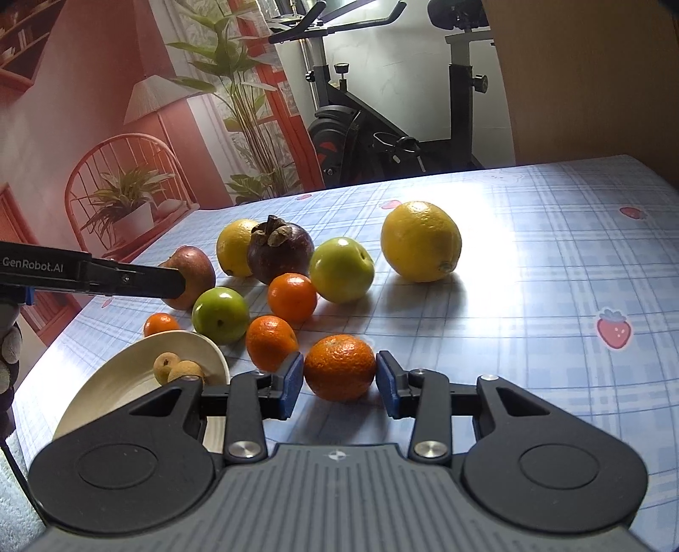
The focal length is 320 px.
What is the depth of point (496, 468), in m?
0.046
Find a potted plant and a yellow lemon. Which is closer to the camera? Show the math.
Potted plant: at (121, 204), depth ≈ 79.0 cm
Yellow lemon: at (420, 240), depth ≈ 19.7 cm
Comparison: 19.7 < 79.0
Closer to the camera: yellow lemon
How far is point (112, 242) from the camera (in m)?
0.798
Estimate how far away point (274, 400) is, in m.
0.090
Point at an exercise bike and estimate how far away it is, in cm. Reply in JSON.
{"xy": [359, 146], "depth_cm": 111.8}
